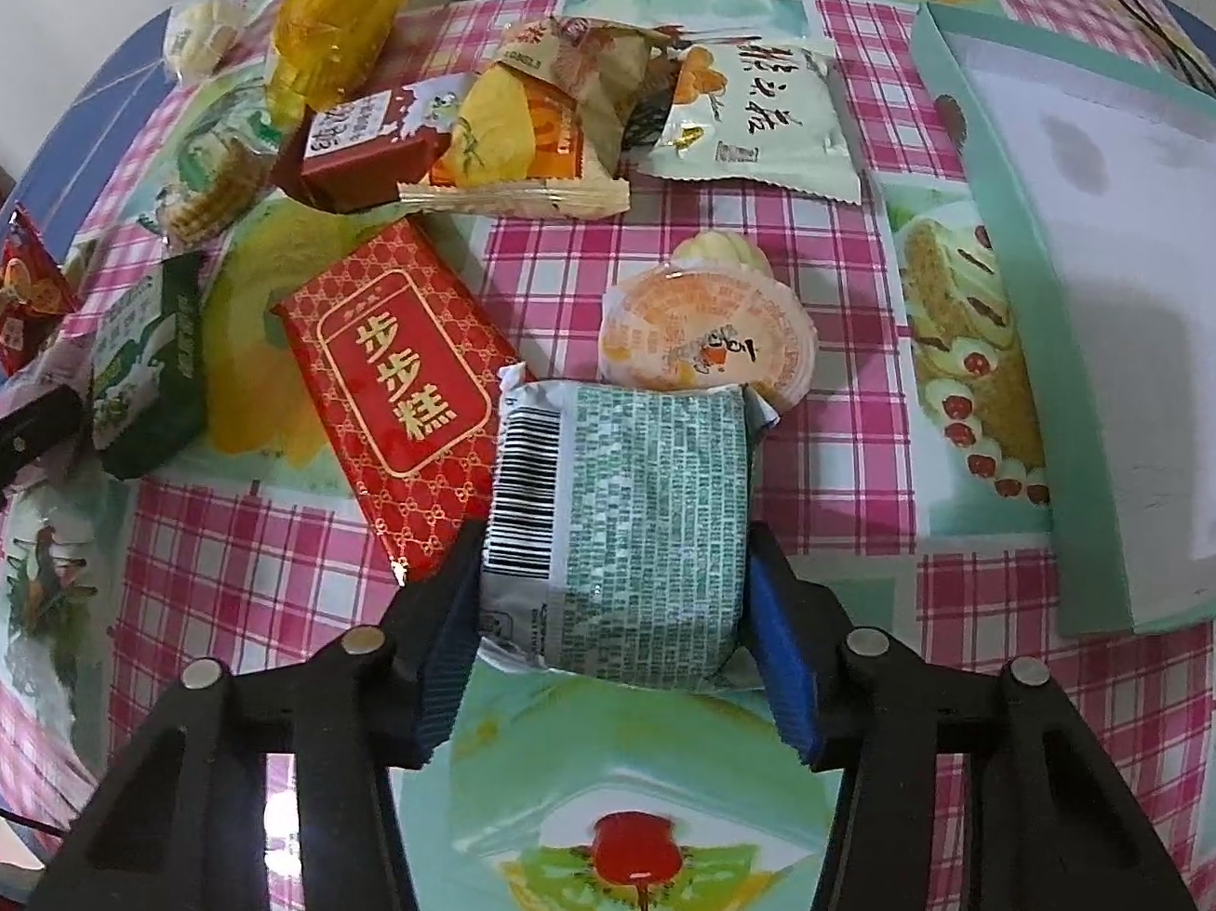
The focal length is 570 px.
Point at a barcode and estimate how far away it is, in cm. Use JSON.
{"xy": [523, 508], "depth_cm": 9.9}
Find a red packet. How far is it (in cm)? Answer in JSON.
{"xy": [394, 344], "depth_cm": 14.6}
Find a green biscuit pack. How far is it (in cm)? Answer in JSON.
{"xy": [145, 357], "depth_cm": 13.8}
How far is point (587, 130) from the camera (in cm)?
14.7
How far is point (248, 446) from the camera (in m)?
0.152
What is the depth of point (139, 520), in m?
0.145
